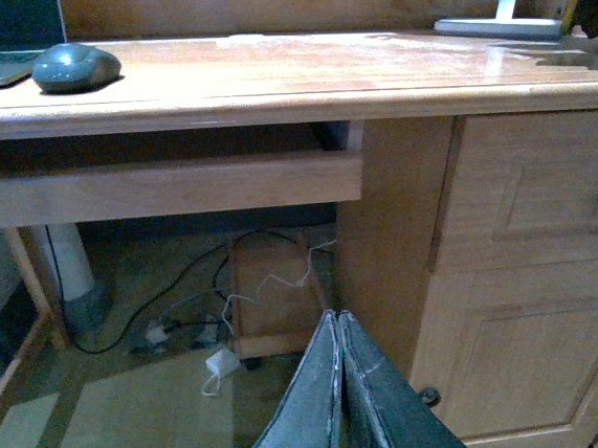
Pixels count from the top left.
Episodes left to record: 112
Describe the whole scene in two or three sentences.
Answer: A wooden desk with a light brown top fills most of the view, with a dark rounded object resting near the top left and a cabinet section on the right. Cables lie loosely on the floor in the shadowy space beneath it. A dark pointed shape pokes up from the bottom edge in front of the desk.
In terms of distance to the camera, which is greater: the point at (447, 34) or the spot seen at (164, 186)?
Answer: The point at (447, 34), I'd say.
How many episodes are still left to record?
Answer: 112 episodes
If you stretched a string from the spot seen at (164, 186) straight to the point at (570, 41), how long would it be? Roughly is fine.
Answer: Roughly 665 mm in a straight line.
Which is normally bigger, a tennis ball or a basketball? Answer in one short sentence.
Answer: A basketball is bigger than a tennis ball.
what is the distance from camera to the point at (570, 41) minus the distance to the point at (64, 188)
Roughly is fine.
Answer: Close to 293 mm.
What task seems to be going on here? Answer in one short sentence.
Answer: No clear task is under way; the gripper is just in front of a desk without visibly holding anything.
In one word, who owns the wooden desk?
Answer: Unknown
